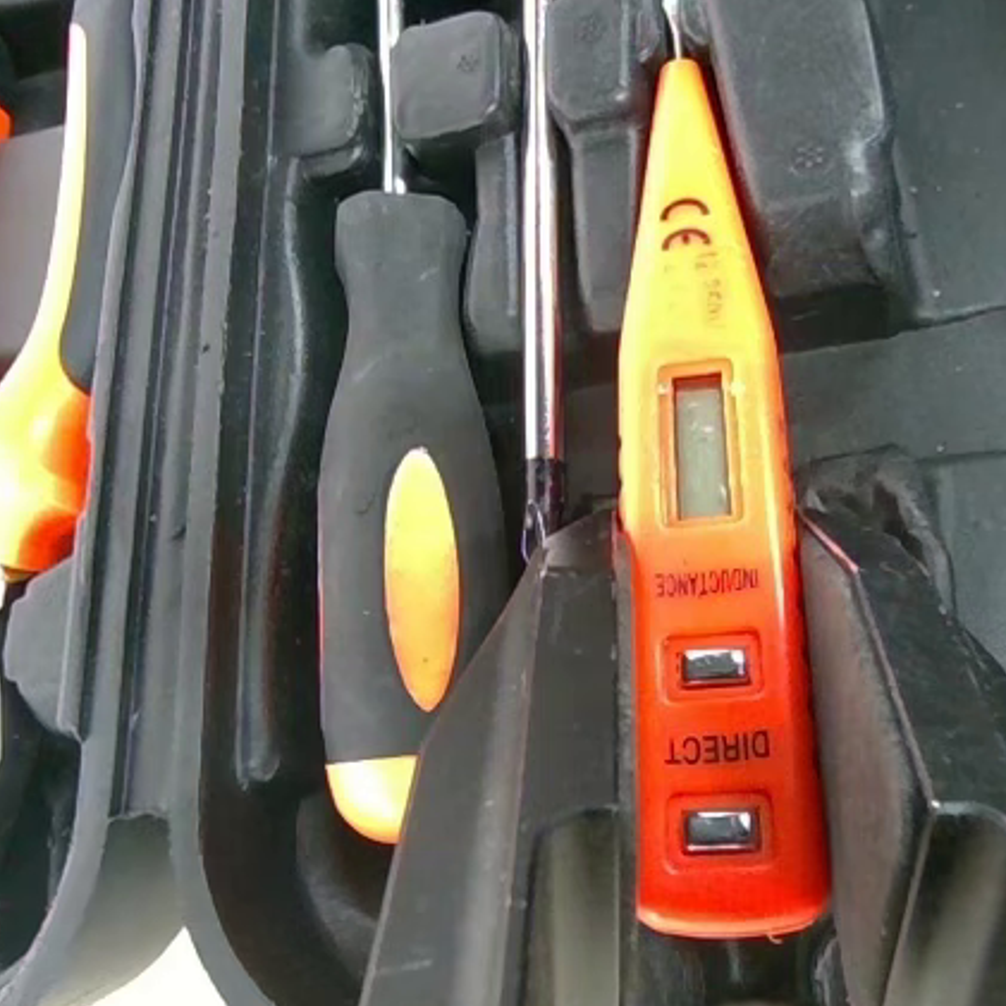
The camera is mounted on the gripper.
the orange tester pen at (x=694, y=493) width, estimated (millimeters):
17
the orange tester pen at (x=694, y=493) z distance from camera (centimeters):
9.2
